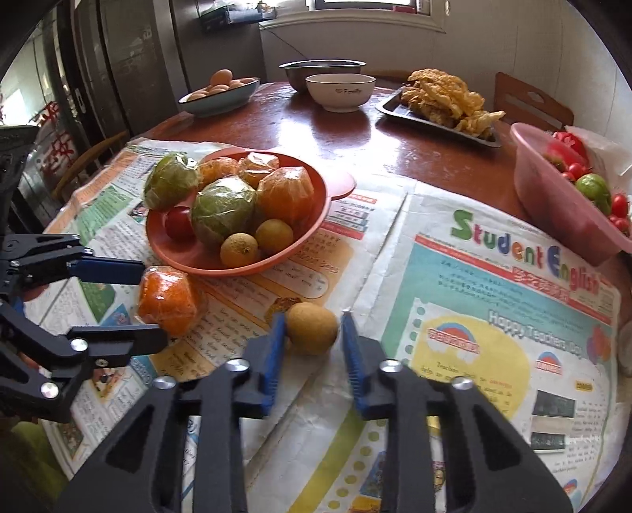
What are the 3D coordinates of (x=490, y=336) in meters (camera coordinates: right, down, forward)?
(0.109, 0.047, 0.115)

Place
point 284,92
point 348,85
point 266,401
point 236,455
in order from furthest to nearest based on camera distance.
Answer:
point 284,92
point 348,85
point 266,401
point 236,455

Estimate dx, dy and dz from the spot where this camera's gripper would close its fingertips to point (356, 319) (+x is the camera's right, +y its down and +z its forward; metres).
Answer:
(0.023, -0.003, 0.003)

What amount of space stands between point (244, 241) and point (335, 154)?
0.16 meters

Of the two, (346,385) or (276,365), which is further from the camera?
(346,385)

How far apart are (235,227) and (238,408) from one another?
0.11 m

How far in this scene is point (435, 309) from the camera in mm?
131

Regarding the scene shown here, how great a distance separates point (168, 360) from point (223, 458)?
0.11 meters

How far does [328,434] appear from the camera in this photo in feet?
0.31

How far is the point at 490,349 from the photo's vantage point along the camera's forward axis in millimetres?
110

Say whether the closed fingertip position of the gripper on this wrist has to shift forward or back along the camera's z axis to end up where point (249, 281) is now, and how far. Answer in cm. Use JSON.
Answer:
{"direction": "forward", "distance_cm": 2.3}

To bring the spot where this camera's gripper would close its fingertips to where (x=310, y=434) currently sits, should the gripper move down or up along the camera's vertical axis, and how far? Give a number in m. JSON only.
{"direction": "down", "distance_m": 0.048}

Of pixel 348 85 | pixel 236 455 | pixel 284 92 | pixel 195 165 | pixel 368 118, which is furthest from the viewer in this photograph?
pixel 284 92

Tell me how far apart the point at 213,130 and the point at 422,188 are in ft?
1.12

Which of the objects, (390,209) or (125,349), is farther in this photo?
(390,209)

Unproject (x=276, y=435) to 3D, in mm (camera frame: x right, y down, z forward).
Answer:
(-18, 86, 96)

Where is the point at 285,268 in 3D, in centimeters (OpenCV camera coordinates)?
(-1.8, 0.5, 15.7)

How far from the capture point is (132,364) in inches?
4.62

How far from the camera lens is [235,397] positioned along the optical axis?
0.07m

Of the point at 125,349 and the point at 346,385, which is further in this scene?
the point at 346,385

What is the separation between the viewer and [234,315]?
13.9 centimetres

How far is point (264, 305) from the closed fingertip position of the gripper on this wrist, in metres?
0.03

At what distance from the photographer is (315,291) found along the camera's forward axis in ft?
0.48

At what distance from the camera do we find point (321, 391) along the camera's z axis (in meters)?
0.11

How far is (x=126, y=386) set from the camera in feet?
0.35

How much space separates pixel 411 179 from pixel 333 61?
1.596ft
